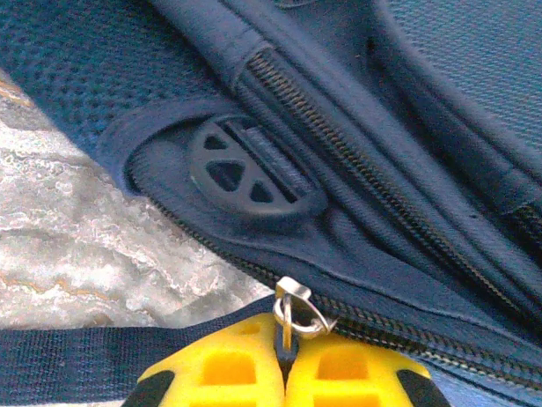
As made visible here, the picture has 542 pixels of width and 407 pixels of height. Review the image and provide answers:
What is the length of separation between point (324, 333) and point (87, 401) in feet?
0.345

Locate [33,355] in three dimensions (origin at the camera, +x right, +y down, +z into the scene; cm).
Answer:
(-8.7, 5.6, 12.7)

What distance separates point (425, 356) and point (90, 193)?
0.136 m

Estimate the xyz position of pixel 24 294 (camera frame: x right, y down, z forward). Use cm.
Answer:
(-9.4, 3.5, 13.2)

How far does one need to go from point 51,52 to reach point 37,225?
6.8 cm

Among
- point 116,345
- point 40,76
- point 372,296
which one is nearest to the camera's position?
point 372,296

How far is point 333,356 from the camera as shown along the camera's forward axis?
70 millimetres

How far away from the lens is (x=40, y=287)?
0.439 ft

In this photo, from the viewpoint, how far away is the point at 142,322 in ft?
0.463

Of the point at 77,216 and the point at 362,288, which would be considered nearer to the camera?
the point at 362,288

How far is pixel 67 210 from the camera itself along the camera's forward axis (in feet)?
0.463

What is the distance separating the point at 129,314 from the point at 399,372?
11.4 cm

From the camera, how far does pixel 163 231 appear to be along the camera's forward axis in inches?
5.90

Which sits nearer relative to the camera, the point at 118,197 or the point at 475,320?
the point at 475,320

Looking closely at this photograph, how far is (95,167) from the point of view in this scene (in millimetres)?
147

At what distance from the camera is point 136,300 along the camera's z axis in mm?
142

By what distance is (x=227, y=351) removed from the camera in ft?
0.233

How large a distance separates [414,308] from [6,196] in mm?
151

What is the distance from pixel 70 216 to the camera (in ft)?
0.463

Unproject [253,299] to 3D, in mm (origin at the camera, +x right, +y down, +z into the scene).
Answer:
(-8, 43, 157)

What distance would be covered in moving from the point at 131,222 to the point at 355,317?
0.108m

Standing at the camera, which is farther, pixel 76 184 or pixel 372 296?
pixel 76 184

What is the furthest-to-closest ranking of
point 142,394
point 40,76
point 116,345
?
point 116,345
point 40,76
point 142,394
